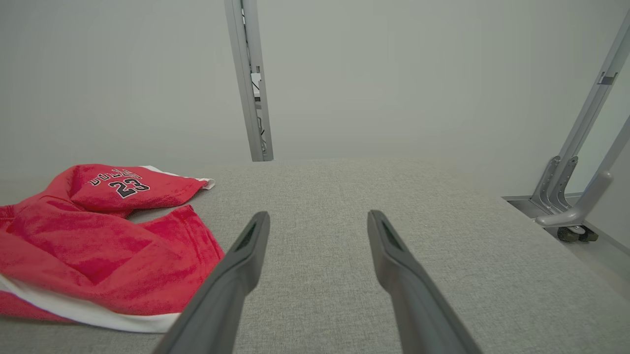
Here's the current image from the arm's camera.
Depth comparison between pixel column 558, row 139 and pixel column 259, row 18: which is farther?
pixel column 558, row 139
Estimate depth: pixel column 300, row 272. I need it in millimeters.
215
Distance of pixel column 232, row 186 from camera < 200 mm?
No.
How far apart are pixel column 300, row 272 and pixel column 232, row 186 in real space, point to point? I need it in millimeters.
186
